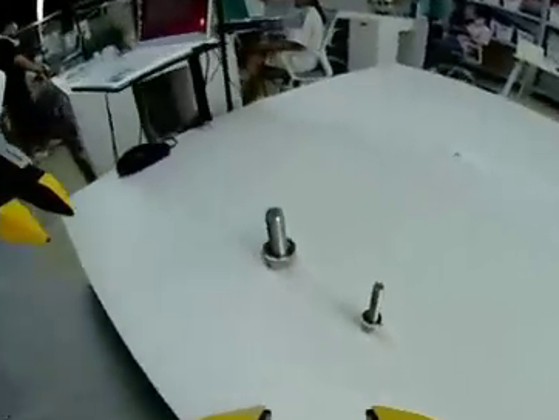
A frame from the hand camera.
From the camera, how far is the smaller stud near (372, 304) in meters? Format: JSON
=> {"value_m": 0.272}
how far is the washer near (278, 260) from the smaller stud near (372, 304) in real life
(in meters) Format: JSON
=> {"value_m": 0.120}
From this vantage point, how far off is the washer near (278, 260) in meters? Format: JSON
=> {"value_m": 0.353}
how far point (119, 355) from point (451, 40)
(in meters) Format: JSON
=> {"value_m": 5.248}
